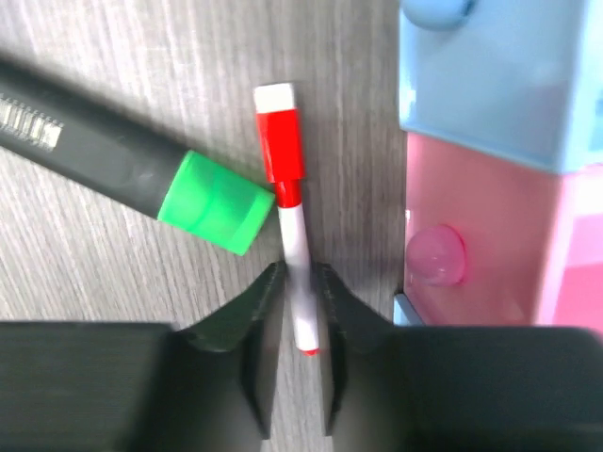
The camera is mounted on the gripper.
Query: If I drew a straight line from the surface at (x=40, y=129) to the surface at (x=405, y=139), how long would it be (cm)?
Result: Approx. 11.9 centimeters
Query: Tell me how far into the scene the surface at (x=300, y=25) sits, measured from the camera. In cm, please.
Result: Approx. 11.7 centimeters
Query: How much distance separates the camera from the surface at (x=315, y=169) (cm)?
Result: Approx. 13.7 centimeters
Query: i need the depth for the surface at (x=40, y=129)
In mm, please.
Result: Approx. 108 millimeters
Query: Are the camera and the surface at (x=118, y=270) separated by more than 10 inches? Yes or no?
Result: No
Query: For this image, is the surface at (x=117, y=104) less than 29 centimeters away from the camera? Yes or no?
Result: Yes
